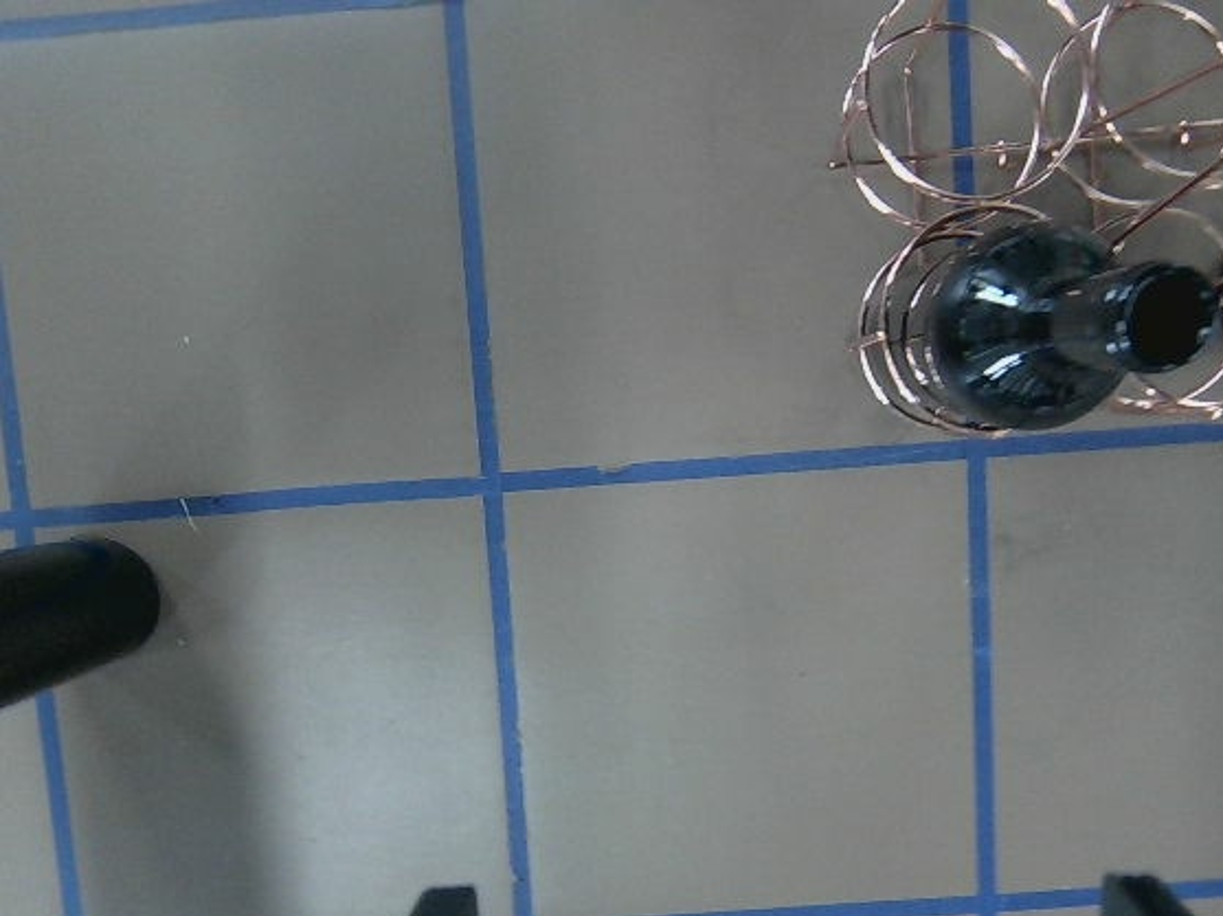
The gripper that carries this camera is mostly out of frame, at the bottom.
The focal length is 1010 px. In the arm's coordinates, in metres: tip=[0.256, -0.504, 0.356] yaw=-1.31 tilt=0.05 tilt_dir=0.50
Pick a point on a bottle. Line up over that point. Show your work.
Bottle: pixel (1037, 328)
Spot straight below the gripper: (742, 609)
Error right in the image ≈ 0.090 m
Error up in the image ≈ 0.112 m
Image right, in the arm's axes = (cos(yaw), sin(yaw)) = (cos(-1.31), sin(-1.31)) = (0.258, -0.966)
Image up, in the arm's axes = (-sin(yaw), cos(yaw)) = (0.966, 0.258)
Move = error right × image right + error up × image up = 0.090 × (0.258, -0.966) + 0.112 × (0.966, 0.258) = (0.131, -0.058) m
New position = tip + move = (0.256, -0.504) + (0.131, -0.058) = (0.387, -0.562) m
Length of the move = √(0.131² + (-0.058)²) = 0.143 m
Lined up before moving (within 0.02 m)? 0.143 ≥ 0.02, so no
